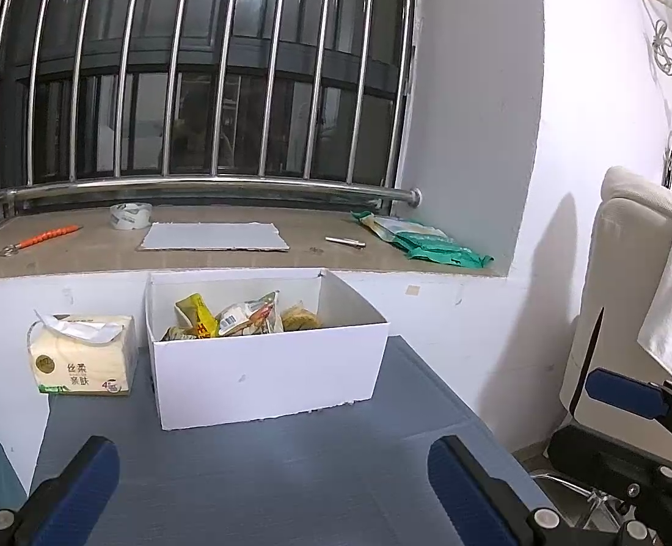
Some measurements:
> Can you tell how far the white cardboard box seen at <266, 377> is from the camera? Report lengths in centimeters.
40.4 cm
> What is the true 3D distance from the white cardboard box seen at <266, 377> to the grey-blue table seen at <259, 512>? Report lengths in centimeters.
15.2 cm
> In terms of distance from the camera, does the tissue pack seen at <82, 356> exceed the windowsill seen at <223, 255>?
nope
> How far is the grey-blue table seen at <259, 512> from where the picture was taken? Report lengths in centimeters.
29.5 cm
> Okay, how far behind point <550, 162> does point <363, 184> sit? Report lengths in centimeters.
41.5 cm
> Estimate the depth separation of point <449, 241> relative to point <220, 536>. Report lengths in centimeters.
63.4 cm
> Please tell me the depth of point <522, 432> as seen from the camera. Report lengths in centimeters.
116.3 cm
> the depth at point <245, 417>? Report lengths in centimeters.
41.1 cm
